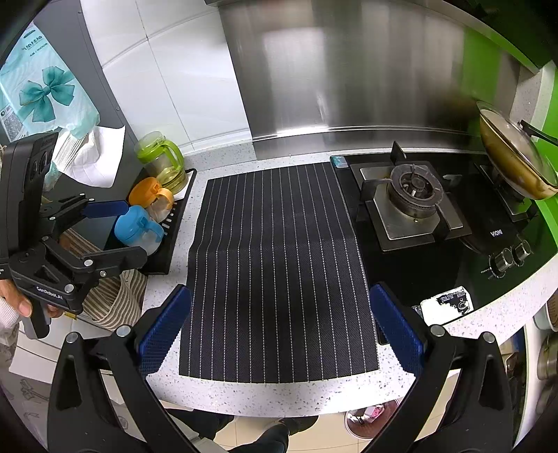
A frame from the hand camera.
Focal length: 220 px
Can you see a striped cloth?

yes

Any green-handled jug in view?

yes

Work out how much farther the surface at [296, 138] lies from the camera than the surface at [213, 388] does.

9.3 inches.

